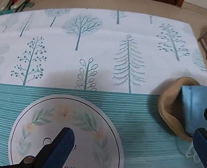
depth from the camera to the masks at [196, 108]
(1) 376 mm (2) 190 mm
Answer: 2
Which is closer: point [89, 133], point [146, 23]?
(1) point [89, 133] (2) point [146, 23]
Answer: 1
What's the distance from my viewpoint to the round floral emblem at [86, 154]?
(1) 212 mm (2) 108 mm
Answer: 1
